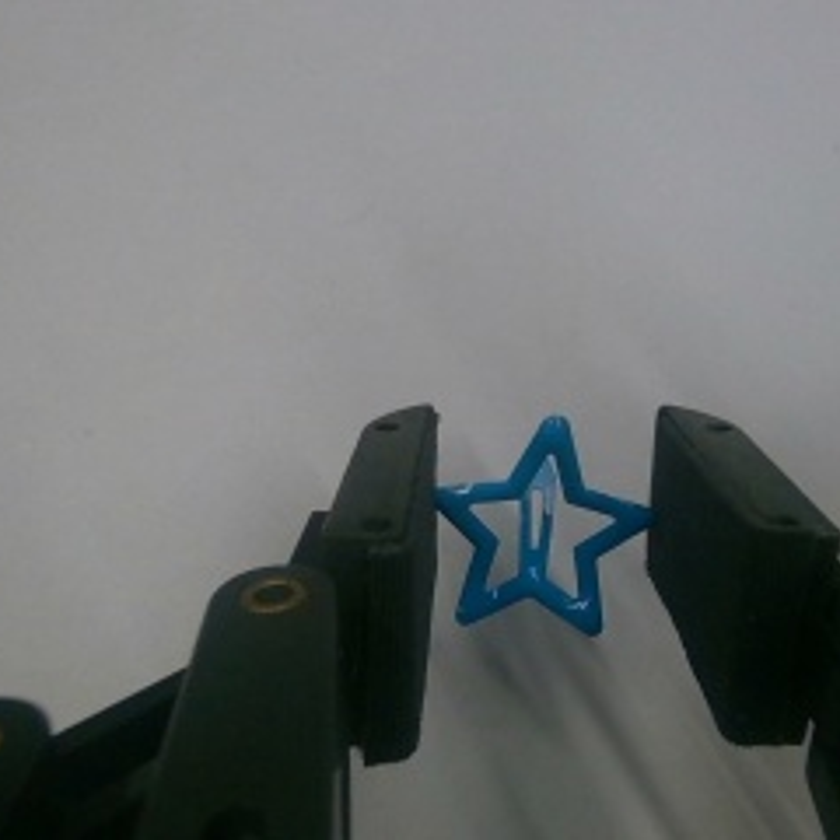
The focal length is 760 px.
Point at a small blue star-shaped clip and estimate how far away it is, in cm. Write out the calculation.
Pixel: (544, 470)
Endpoints: (536, 599), (551, 417)
Apparent span = sqrt((551 - 536)^2 + (599 - 417)^2) = 183 px
Real span: about 2.5 cm
Distance from the camera = focal length * real span / apparent span = 760 * 2.5 / 183 = 10.4 cm
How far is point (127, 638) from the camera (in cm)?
11.9
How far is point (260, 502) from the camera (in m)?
0.131
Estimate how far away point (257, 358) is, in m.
0.143
